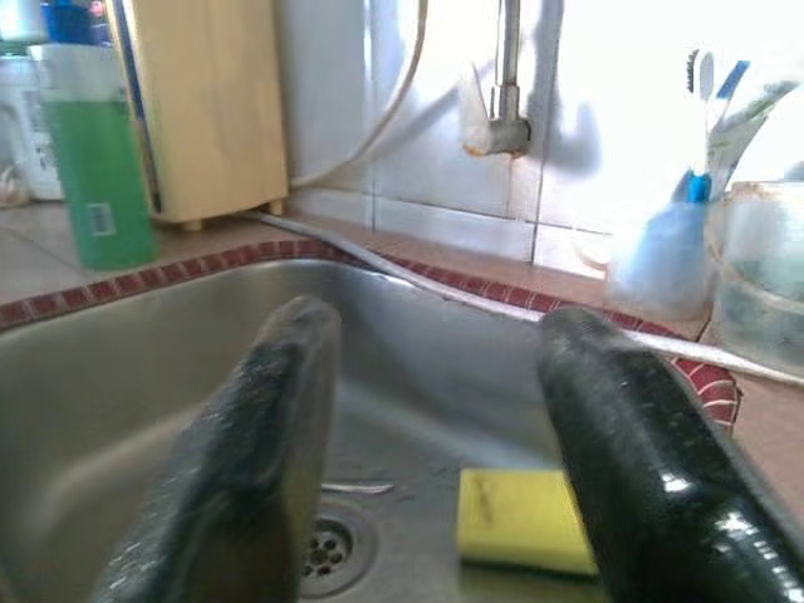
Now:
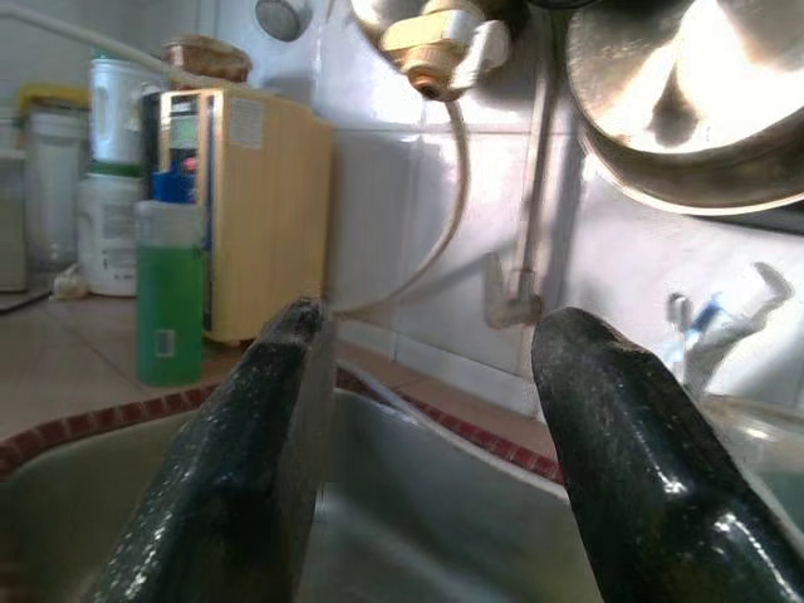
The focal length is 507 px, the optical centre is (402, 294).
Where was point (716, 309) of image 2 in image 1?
[746, 65]
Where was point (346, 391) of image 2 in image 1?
[325, 261]
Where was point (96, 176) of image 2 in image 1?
[8, 59]
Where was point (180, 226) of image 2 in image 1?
[90, 74]
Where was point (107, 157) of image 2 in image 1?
[14, 34]
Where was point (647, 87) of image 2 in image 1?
out of view
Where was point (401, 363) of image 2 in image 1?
[381, 229]
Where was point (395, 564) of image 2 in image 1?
[394, 431]
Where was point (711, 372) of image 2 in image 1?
[738, 162]
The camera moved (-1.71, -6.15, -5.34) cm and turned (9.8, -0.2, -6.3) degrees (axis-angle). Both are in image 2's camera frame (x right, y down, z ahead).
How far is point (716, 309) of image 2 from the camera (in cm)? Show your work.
Match in image 1: (746, 65)
Lens distortion: small
With the camera's turn undone = (746, 65) rotated by (-9.8, 0.2, 6.3) degrees = (748, 198)
Shift in y = 198 - 309 = -111 px
Pixels from centre = 198 - 294 = -96 px
Depth = (focal length * move down - pixels from centre * move ahead) / shift = (507 * (-6.15) - (-96) * (-5.34)) / (-111) = (-3118.05 - 512.64) / (-111) = -3630.69 / (-111) = 32.7 cm
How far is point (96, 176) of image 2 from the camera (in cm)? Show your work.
Match in image 1: (8, 59)
Lens distortion: small
With the camera's turn undone = (8, 59) rotated by (-9.8, 0.2, 6.3) degrees = (59, 120)
Shift in y = 120 - 176 = -56 px
Pixels from centre = 120 - 294 = -174 px
Depth = (focal length * move down - pixels from centre * move ahead) / shift = (507 * (-6.15) - (-174) * (-5.34)) / (-56) = (-3118.05 - 929.16) / (-56) = -4047.21 / (-56) = 72.3 cm
